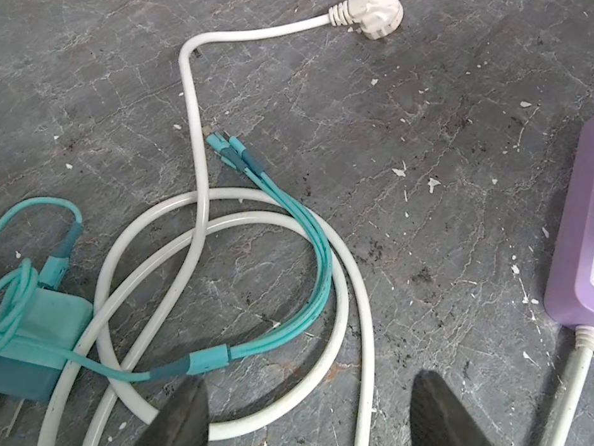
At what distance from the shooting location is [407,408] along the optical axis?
24.6 cm

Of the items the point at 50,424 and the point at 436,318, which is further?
the point at 436,318

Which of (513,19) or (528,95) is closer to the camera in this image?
(528,95)

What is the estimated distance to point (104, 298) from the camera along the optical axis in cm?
24.5

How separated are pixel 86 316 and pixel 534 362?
0.25 metres

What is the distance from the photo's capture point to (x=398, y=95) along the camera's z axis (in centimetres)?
32.0

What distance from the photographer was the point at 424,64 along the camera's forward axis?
33.3 cm

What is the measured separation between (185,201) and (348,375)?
0.14 metres

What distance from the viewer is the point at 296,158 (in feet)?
0.97

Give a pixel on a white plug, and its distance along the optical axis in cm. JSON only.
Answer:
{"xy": [367, 15], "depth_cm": 30.9}

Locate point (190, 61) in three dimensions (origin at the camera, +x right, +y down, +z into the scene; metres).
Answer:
(-0.082, -0.118, 0.319)

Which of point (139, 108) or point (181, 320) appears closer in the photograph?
point (181, 320)

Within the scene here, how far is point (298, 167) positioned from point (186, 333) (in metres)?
0.12

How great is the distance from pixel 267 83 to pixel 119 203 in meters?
0.13

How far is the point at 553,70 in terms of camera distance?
0.34 m

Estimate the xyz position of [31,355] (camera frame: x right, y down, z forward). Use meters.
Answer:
(-0.127, 0.057, 0.219)

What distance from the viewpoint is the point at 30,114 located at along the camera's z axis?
0.966 ft

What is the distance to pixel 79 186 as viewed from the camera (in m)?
0.28
